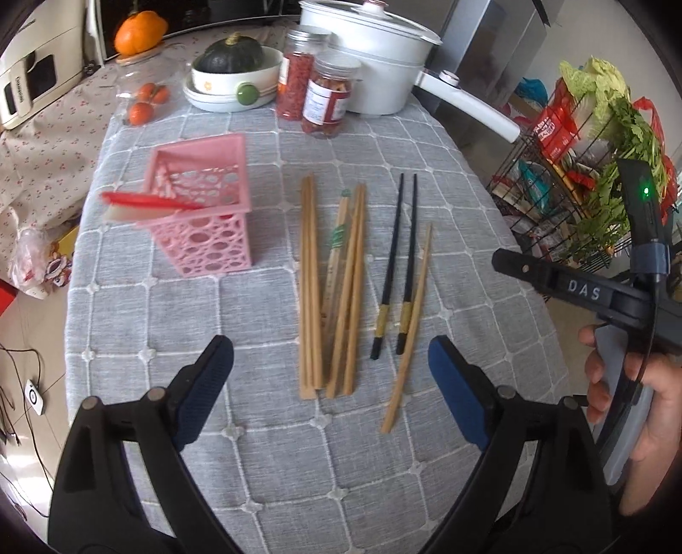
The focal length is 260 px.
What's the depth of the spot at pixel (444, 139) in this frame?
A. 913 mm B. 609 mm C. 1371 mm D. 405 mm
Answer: D
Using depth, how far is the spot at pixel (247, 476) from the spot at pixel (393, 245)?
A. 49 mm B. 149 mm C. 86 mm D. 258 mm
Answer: D
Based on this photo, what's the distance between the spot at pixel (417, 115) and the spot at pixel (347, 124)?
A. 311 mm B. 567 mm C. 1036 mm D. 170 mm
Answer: D
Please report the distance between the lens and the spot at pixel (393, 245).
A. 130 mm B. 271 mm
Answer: B
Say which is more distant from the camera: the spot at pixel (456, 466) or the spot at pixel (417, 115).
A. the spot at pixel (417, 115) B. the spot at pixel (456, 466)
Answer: A
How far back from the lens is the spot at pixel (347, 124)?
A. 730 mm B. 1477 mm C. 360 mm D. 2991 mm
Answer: C
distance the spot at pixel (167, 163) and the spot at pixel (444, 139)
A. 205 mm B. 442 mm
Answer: B
